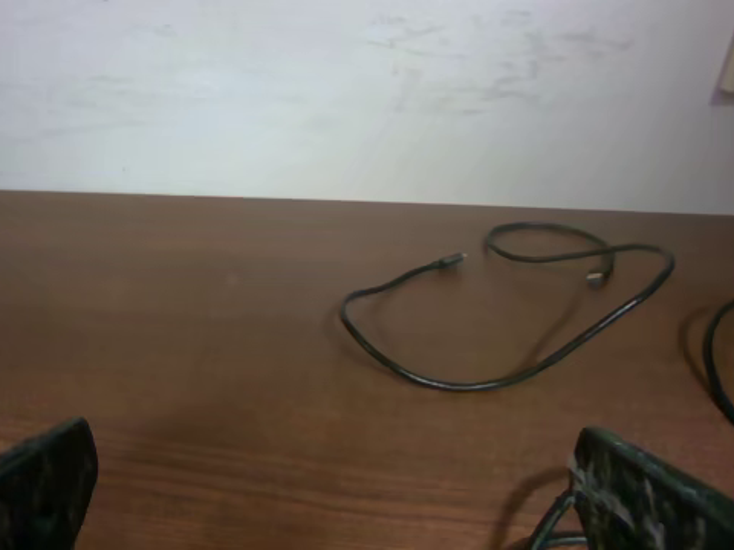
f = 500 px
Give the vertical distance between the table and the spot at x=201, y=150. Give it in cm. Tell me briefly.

It's 6.1 centimeters up.

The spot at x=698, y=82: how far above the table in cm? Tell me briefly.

It's 14.7 centimeters up.

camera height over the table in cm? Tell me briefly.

It's 24.6 centimeters up.

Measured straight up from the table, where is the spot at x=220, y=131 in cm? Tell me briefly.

Its height is 8.5 centimeters.

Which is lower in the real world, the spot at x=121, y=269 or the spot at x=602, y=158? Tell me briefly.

It's the spot at x=121, y=269.

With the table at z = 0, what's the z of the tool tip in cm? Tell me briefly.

The tips are 16.7 centimeters up.

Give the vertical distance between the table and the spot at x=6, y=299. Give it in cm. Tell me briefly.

Its height is 0.0 centimeters.

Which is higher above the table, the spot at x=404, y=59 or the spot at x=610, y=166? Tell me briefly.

The spot at x=404, y=59 is higher.

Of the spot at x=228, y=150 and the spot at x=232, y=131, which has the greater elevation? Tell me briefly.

It's the spot at x=232, y=131.

